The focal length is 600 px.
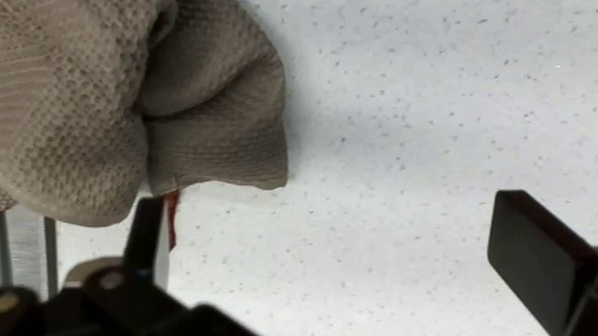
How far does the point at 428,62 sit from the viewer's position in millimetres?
336

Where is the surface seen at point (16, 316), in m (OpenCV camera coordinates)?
(-0.048, 0.026, 0.099)

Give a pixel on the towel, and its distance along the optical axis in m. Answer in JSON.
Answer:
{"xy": [39, 50], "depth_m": 0.247}

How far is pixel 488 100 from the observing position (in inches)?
13.90

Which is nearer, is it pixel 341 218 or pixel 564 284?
pixel 564 284

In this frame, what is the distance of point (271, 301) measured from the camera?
1.328 ft

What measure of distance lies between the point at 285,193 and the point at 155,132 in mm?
106

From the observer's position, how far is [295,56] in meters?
0.322

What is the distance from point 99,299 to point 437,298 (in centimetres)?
34.4

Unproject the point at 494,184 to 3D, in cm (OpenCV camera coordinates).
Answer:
(11.5, 1.0, 38.1)

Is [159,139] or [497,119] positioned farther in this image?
[497,119]

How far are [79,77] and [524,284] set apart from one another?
17.9 centimetres

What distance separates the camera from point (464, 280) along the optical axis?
415 mm

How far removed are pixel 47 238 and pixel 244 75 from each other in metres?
0.160

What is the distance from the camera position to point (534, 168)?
38.0cm

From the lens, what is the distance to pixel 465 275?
413mm

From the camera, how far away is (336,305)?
41.3cm

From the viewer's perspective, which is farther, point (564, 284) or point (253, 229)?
point (253, 229)
